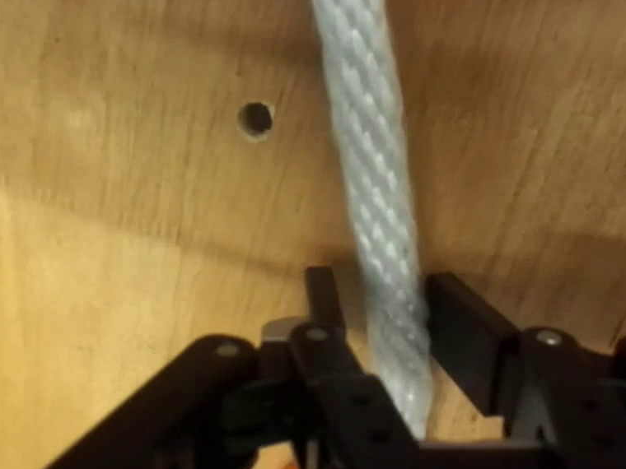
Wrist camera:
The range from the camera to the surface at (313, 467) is 4 inches.
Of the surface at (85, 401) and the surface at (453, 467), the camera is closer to the surface at (453, 467).
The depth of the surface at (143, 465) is 3 inches.
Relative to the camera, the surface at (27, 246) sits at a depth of 8 inches.
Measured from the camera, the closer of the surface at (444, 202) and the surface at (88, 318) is the surface at (444, 202).
